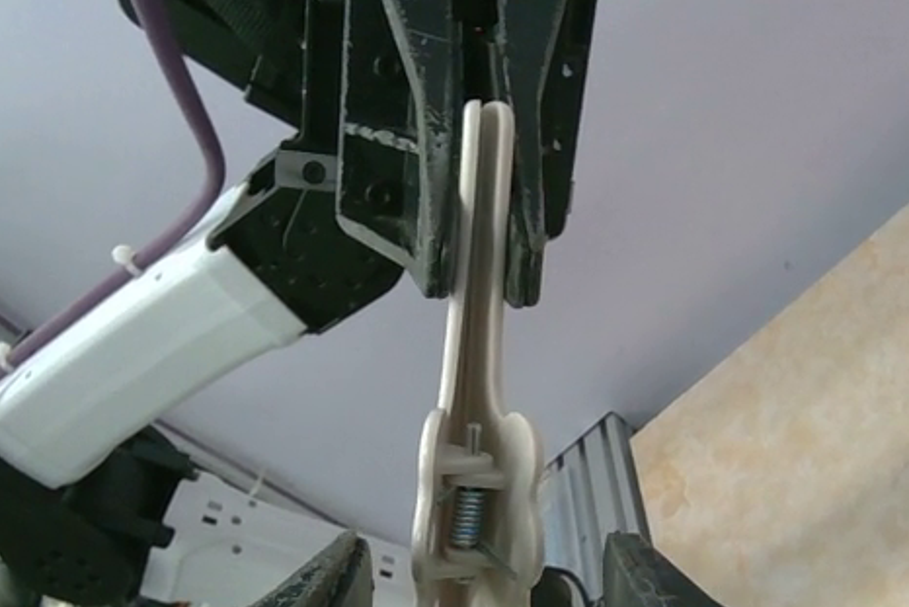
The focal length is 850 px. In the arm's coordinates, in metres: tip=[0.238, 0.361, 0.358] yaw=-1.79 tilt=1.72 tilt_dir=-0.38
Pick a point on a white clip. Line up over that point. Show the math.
White clip: at (476, 527)
Where the gripper would land: (516, 563)
Error right in the image ~ -0.003 m
Error up in the image ~ 0.006 m
Image right, in the arm's axes = (cos(yaw), sin(yaw)) = (cos(-1.79), sin(-1.79)) = (-0.217, -0.976)
Image up, in the arm's axes = (-sin(yaw), cos(yaw)) = (0.976, -0.217)
Move = error right * image right + error up * image up = -0.003 * (-0.217, -0.976) + 0.006 * (0.976, -0.217) = (0.007, 0.002) m
Goal = tip + move = (0.238, 0.361) + (0.007, 0.002) = (0.245, 0.363) m
Distance to move = sqrt(0.007**2 + 0.002**2) = 0.007 m
Lined up before the move (within 0.02 m)? 0.007 < 0.02, so yes
